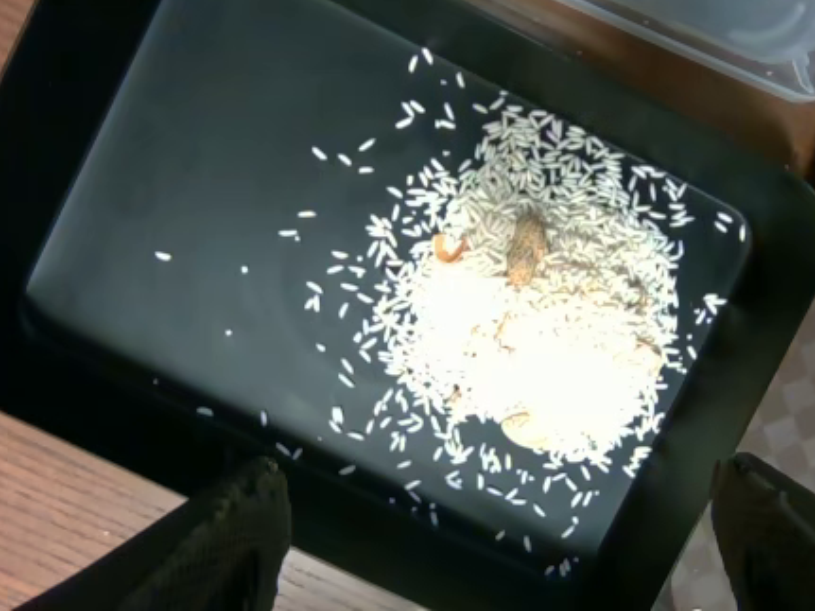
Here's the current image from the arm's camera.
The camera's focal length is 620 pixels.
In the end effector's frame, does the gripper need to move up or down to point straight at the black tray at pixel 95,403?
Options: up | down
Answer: down
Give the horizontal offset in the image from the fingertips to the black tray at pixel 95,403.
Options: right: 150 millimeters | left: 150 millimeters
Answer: left: 150 millimeters
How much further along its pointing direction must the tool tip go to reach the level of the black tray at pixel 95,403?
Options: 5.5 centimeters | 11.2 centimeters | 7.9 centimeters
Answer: 11.2 centimeters
